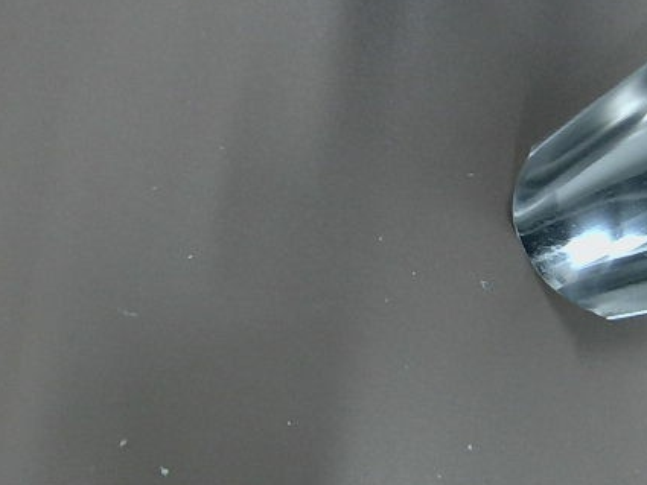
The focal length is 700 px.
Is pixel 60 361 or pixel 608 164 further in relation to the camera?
pixel 60 361

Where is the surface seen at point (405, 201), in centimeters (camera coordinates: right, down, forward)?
(3.3, -1.6, 27.7)

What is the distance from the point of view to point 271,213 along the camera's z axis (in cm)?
28.0

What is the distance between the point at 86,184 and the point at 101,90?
1.50 inches

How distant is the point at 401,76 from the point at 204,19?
8.2 centimetres

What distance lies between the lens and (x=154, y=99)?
28.2 cm

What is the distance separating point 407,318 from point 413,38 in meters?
0.111

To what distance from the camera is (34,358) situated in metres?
0.286

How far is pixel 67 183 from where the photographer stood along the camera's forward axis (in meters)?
0.284

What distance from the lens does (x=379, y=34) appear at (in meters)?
0.276

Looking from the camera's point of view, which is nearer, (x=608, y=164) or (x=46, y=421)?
(x=608, y=164)

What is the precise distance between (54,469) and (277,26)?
195 mm

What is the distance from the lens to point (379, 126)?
0.277 metres

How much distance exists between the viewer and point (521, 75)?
0.895ft

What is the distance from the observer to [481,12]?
0.896ft

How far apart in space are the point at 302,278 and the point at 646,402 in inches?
5.64

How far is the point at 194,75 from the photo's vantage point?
0.920 ft

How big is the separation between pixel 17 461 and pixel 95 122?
137mm

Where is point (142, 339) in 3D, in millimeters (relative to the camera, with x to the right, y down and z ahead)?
(-71, 38, 283)

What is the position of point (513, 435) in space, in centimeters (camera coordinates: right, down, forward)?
(7.4, 7.6, 27.5)
